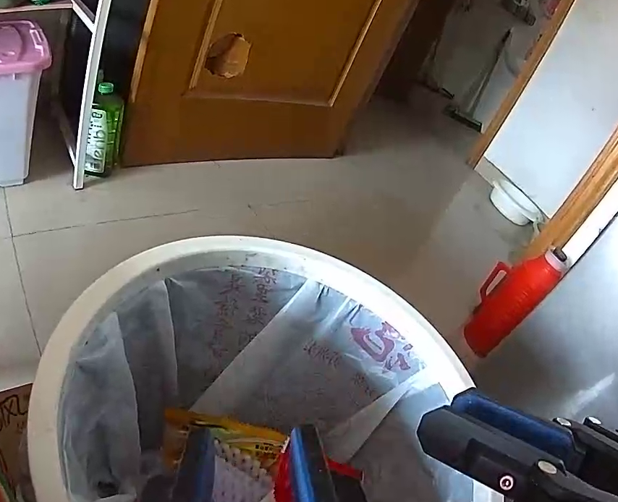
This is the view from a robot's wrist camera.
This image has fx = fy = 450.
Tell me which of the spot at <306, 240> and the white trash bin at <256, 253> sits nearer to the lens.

the white trash bin at <256, 253>

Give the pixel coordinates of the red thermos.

<517, 296>

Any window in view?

no

